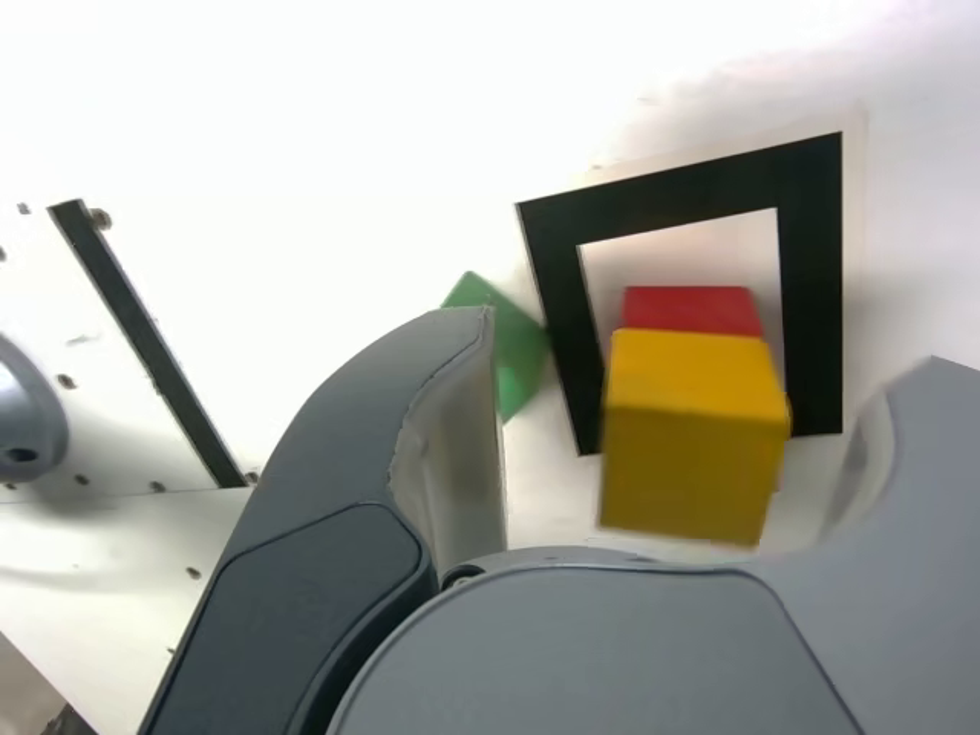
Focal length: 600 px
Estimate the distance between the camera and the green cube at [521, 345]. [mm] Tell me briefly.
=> It's 218 mm away.
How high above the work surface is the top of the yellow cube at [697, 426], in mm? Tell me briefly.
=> Its top is 78 mm up.
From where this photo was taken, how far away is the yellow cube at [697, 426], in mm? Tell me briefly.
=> Depth: 139 mm.
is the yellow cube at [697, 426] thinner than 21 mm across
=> No.
